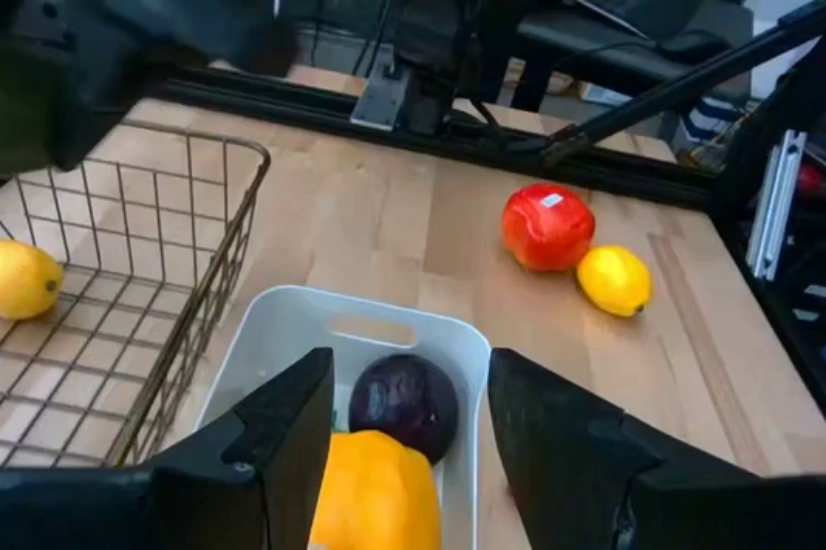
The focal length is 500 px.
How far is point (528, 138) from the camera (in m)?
0.607
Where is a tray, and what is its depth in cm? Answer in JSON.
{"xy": [333, 302], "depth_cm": 29.6}
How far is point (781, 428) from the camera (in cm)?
37.1
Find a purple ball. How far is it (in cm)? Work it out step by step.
Position in the image: (402, 405)
Edges: (355, 381), (457, 422)
Span in pixels = √((457 - 355)² + (422 - 381)²) = 110 px
Real span ≈ 6.2 cm
Distance = focal length · real span / span in pixels = 500 · 6.2 / 110 = 28.2 cm
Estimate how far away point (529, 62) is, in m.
0.840
